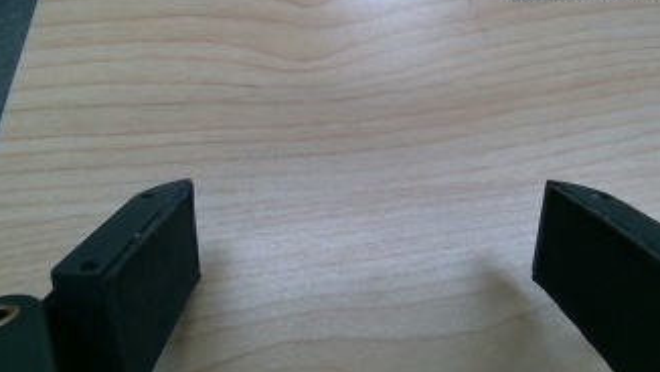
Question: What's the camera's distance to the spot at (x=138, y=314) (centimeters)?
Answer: 6.9 cm

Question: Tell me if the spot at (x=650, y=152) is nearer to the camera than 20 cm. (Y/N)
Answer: Y

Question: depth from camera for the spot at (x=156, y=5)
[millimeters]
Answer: 149 mm

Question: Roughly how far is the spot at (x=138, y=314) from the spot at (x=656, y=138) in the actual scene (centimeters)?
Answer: 14.5 cm

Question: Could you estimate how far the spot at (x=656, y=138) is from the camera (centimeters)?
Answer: 13.0 cm

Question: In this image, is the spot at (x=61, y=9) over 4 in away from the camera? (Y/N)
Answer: Y

